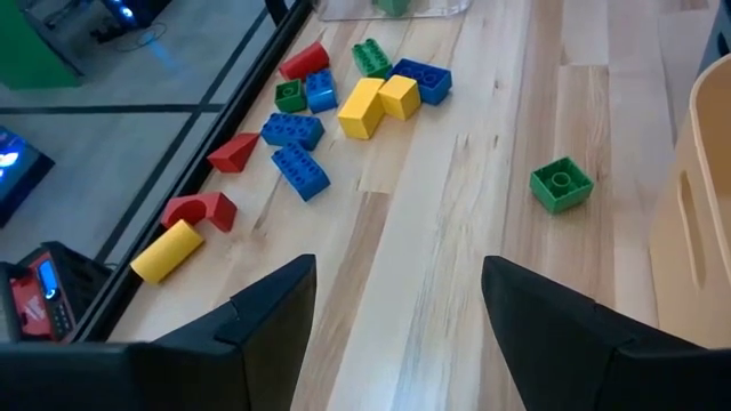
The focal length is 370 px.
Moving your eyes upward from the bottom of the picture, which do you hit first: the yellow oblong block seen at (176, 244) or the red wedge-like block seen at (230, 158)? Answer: The yellow oblong block.
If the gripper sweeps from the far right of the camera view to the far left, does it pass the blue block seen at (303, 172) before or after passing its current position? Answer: After.
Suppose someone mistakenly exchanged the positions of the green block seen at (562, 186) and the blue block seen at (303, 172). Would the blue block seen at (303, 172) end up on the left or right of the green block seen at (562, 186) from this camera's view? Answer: Right.
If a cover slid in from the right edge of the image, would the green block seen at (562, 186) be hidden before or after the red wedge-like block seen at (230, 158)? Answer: Before.
